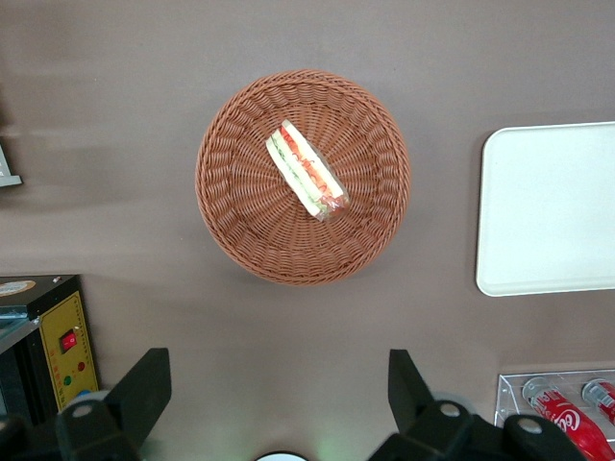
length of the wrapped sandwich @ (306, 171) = 15 centimetres
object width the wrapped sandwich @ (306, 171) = 5 centimetres
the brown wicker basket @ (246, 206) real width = 29 centimetres
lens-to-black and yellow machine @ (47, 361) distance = 50 centimetres
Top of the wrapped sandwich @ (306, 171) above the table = 13 centimetres
